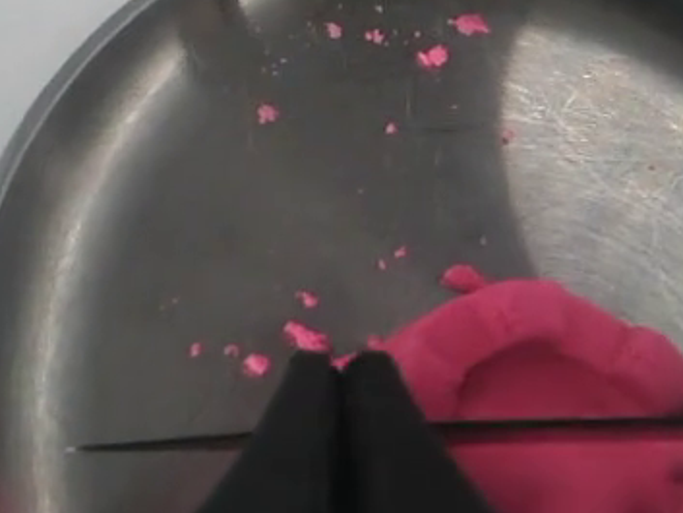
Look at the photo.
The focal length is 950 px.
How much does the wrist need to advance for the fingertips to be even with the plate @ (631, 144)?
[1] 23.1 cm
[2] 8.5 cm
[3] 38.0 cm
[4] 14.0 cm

[4]

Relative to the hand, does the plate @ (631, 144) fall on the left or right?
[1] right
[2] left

[1]

